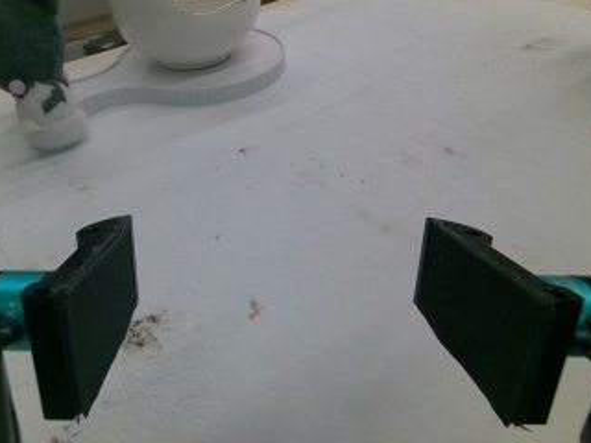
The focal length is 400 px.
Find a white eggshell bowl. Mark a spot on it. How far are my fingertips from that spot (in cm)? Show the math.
Where the fingertips would meet: pixel (272, 248), depth ~ 11.4 cm
White eggshell bowl: pixel (187, 32), depth ~ 32.8 cm
Ahead = object depth - fingertip depth = 32.8 - 11.4 = 21.4 cm
Right of the fingertips ~ -5.1 cm
Down from the fingertips ~ -16.3 cm
Distance = sqrt(ahead**2 + right**2 + down**2) = sqrt(21.4**2 + (-5.1)**2 + (-16.3)**2) = 27.4 cm
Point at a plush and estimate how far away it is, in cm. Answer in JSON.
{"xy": [6, 30], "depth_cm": 25.6}
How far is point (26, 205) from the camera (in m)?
0.263
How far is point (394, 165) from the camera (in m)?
0.273
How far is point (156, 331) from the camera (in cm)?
18.9
